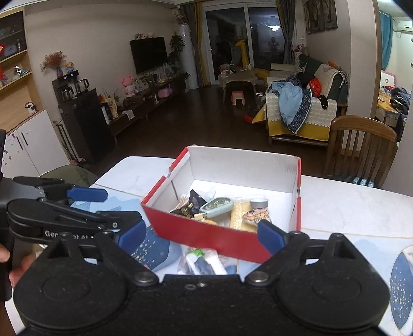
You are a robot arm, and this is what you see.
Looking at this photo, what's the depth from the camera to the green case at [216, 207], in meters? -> 0.384 meters
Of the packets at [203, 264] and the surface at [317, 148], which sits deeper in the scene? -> the surface at [317, 148]
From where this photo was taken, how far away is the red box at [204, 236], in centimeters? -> 32.3 centimeters
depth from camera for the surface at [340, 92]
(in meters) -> 1.356 meters
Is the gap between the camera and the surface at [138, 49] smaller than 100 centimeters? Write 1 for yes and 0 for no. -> 0
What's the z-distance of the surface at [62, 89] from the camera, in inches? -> 68.1 inches
